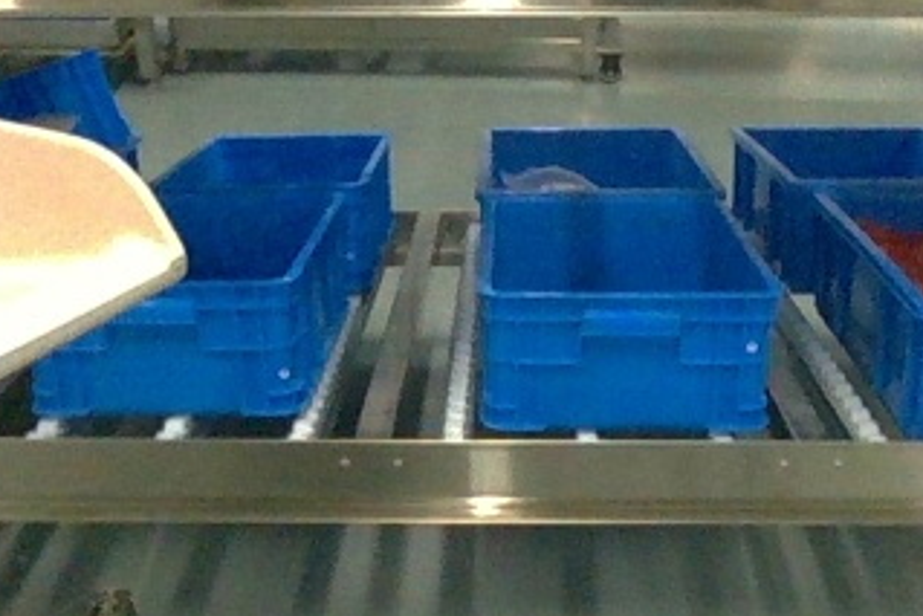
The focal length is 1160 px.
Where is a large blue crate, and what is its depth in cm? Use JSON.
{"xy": [649, 351], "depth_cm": 124.3}
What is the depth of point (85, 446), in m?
1.209
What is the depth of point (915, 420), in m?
1.253
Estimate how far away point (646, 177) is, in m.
1.976
